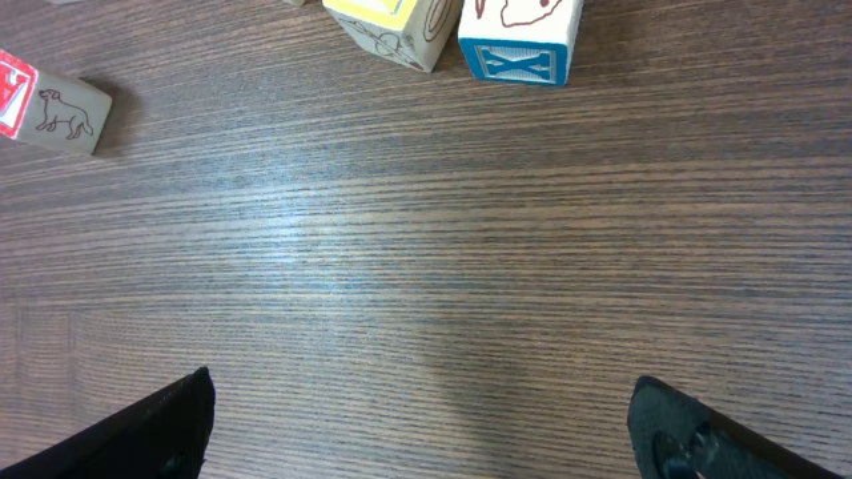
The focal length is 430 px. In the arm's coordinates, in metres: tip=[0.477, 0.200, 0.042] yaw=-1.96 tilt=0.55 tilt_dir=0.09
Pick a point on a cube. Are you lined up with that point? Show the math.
Cube: at (515, 37)
Where the gripper would land: (463, 351)
Offset right in the image ≈ 0.020 m
Offset up in the image ≈ 0.089 m
Image right, in the arm's axes = (cos(yaw), sin(yaw)) = (cos(-1.96), sin(-1.96)) = (-0.379, -0.925)
Image up, in the arm's axes = (-sin(yaw), cos(yaw)) = (0.925, -0.379)
Move = offset right · image right + offset up · image up = 0.020 · (-0.379, -0.925) + 0.089 · (0.925, -0.379) = (0.075, -0.052) m
Goal = tip + move = (0.477, 0.200) + (0.075, -0.052) = (0.552, 0.148) m
Length of the move = √(0.075² + (-0.052)²) = 0.091 m
Lined up (within 0.02 m)? 0.091 ≥ 0.02, so no
